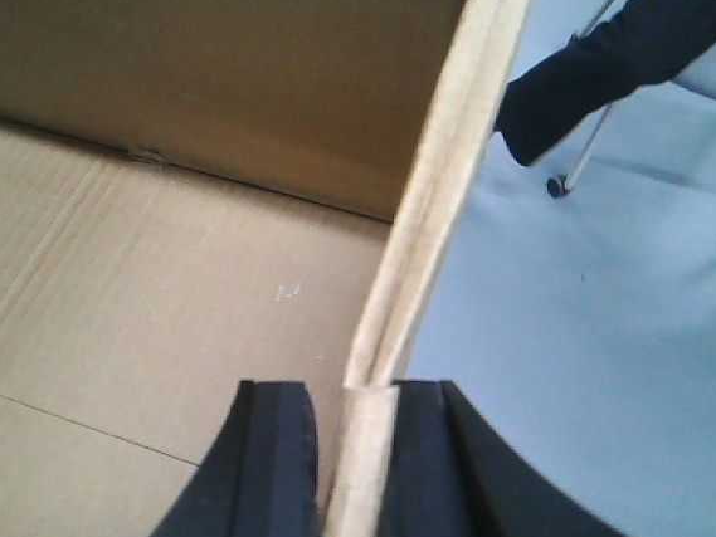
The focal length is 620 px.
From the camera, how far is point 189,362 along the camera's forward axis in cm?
30.7

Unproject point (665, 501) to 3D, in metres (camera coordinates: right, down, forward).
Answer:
(0.512, 0.390, 1.076)

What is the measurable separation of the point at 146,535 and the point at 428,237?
0.222m

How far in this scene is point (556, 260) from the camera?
1174 mm

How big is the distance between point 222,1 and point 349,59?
5.5 centimetres

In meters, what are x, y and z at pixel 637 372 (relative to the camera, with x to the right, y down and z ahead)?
(0.482, 0.180, 1.104)

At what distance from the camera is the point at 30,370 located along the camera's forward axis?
304mm

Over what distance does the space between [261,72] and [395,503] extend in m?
0.229

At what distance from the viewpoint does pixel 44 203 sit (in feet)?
1.134

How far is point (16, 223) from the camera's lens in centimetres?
33.9

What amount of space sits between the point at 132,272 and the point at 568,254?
985 millimetres

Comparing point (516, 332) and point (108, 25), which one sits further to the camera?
point (516, 332)

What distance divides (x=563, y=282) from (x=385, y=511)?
1159mm

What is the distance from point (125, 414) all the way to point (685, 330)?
1037 mm

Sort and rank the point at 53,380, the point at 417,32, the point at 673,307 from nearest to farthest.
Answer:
the point at 417,32, the point at 53,380, the point at 673,307

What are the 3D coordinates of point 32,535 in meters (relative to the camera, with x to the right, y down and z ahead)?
(-0.142, 0.117, 0.273)

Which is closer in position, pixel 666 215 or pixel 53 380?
pixel 53 380

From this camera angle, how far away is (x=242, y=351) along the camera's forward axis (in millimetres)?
311

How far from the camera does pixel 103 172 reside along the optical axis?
355 millimetres

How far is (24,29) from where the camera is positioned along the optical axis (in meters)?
0.291

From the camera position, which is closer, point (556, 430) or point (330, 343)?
point (330, 343)

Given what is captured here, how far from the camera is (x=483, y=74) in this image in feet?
0.433

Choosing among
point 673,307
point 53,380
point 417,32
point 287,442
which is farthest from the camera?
point 673,307
